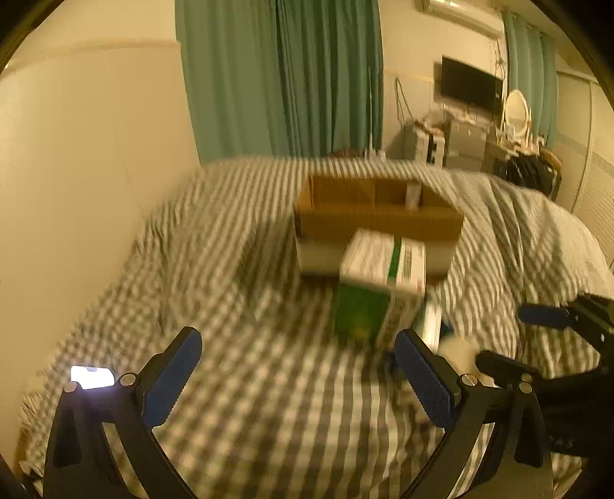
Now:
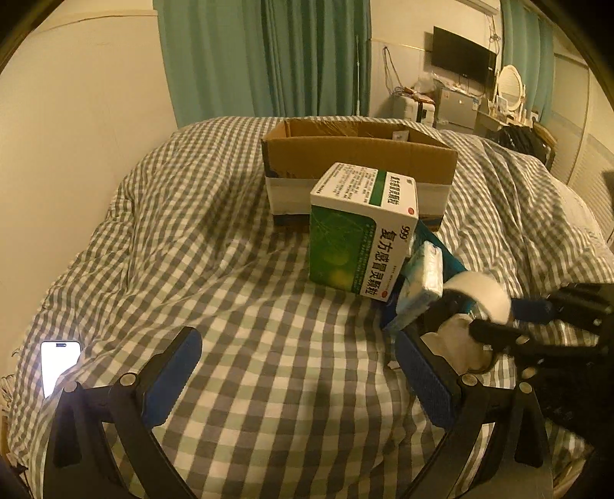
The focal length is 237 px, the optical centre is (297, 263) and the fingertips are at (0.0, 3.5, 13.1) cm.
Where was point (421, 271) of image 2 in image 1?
[422, 330]
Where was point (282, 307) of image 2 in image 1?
[311, 356]
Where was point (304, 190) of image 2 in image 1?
[330, 255]
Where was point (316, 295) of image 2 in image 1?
[339, 346]
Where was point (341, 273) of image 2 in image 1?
[360, 329]
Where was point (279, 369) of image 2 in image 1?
[311, 408]
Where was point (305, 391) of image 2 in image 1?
[333, 424]
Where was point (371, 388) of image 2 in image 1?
[382, 421]
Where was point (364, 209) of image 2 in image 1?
[383, 289]
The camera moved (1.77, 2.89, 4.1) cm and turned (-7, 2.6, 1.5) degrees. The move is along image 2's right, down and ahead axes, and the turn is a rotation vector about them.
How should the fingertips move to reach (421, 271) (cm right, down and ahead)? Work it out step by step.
In image 1: (422, 330)
Lens distortion: too large to triangulate
Estimated depth ≈ 15.5 cm
Right of the camera ≈ 9.0 cm
Down from the camera ≈ 0.6 cm
Offset = (right, down, depth) − fingertips = (9.0, 0.6, 15.5) − (0.0, 3.5, 13.1) = (9.0, -2.9, 2.4) cm
Between the fingers? no
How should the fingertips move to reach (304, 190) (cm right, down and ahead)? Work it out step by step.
In image 1: (330, 255)
Lens distortion: small
Corrected for the turn = (330, 255) rotated by (7, -2.6, -1.5) degrees = (319, 225)
Shift in y = 225 − 190 = 35 px
Pixels from centre = 225 − 263 = -38 px
Depth = (focal length × move down − pixels from centre × move ahead) ÷ shift = (237 × 2.89 − (-38) × 4.1) ÷ 35 = (684.93 − (-155.8)) ÷ 35 = 840.73 ÷ 35 = 24.0 cm
Right of the camera = (x − centre x) × depth ÷ focal length = (304 − 297) × 24.0 ÷ 237 = 0.7 cm
Down from the camera = (y − centre y) × depth ÷ focal length = (190 − 263) × 24.0 ÷ 237 = -7.4 cm
Offset = (right, down, depth) − fingertips = (0.7, -7.4, 24.0) − (0.0, 3.5, 13.1) = (0.7, -10.9, 10.9) cm
Between the fingers? no
